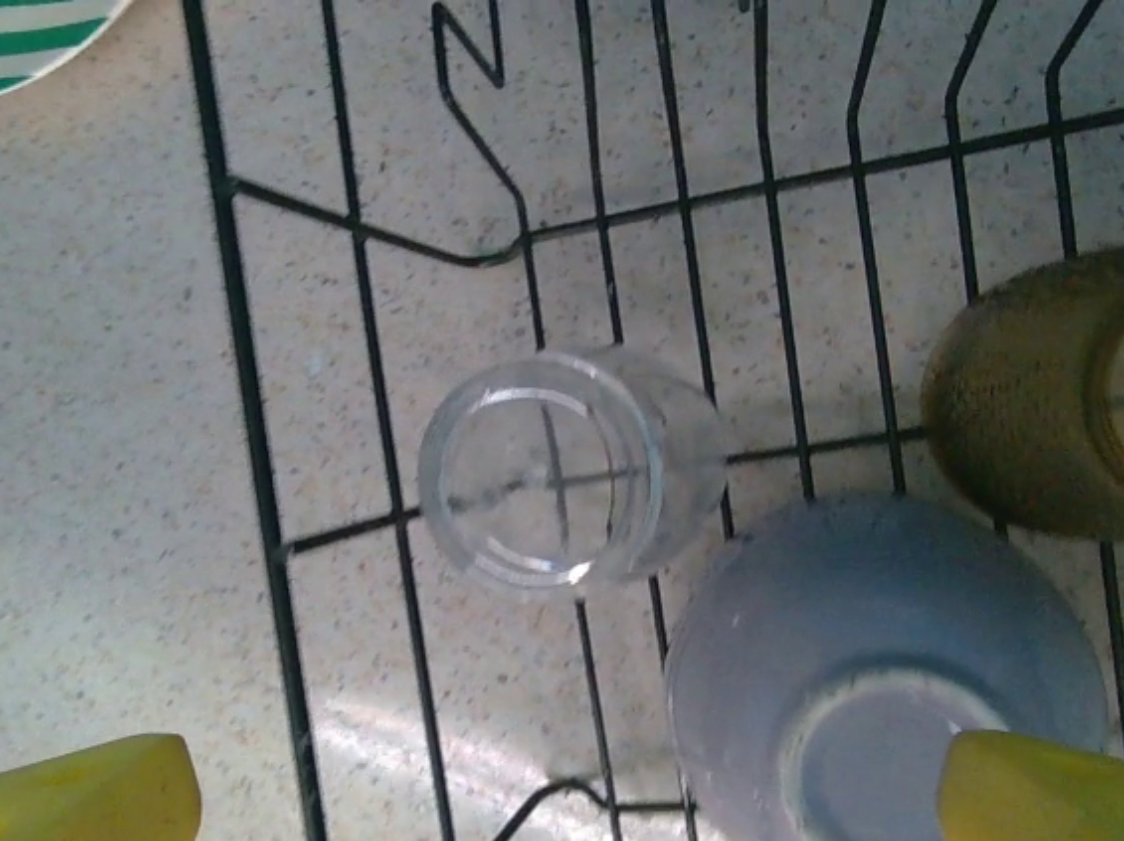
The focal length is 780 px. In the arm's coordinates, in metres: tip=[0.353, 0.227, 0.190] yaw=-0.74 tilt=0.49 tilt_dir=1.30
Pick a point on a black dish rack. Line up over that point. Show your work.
Black dish rack: pixel (456, 44)
Where the gripper would land: (684, 574)
Gap right in the picture ≈ -0.078 m
Gap up in the picture ≈ 0.188 m
Picture right, in the arm's axes = (cos(yaw), sin(yaw)) = (cos(-0.74), sin(-0.74)) = (0.738, -0.674)
Picture up, in the arm's axes = (-sin(yaw), cos(yaw)) = (0.674, 0.738)
Move = gap right × picture right + gap up × picture up = -0.078 × (0.738, -0.674) + 0.188 × (0.674, 0.738) = (0.069, 0.191) m
Target = tip + move = (0.353, 0.227) + (0.069, 0.191) = (0.422, 0.418) m
Length of the move = √(0.069² + 0.191²) = 0.203 m
Lined up already (within 0.02 m)? 0.203 ≥ 0.02, so no
